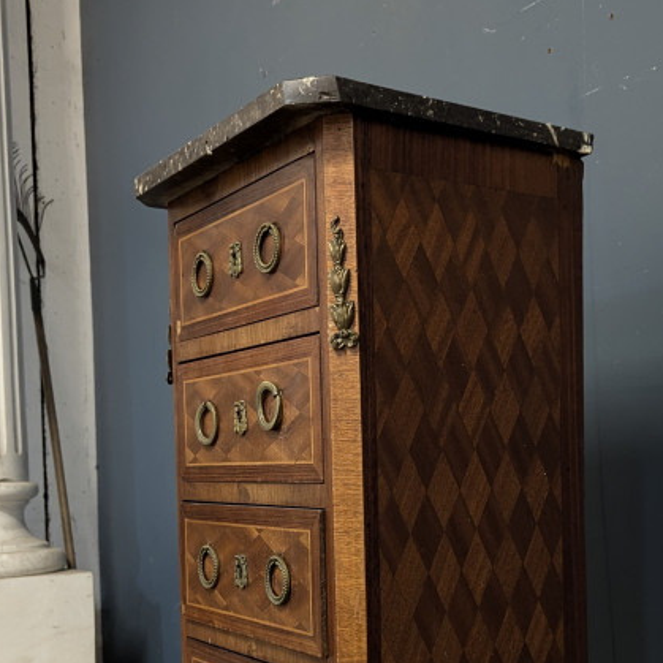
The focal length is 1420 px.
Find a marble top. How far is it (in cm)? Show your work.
Position in the image: (331, 100)
Edges: (138, 179), (591, 135)
Span in pixels = √((591 − 138)² + (179 − 135)²) = 455 px
Physical span ≈ 48.0 cm
Depth = focal length × physical span ÷ span in pixels = 1420 × 48.0 ÷ 455 = 149.8 cm
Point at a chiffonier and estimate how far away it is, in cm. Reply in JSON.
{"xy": [382, 497], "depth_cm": 147.2}
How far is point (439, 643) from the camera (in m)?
1.52
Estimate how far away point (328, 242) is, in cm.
145.0
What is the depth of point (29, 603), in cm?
294.4
